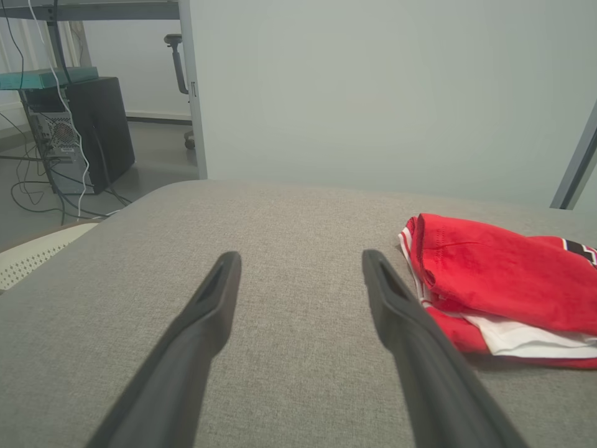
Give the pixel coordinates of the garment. [518, 274]
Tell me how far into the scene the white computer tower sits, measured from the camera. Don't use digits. no white computer tower visible
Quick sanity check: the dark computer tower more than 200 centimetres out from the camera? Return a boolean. false
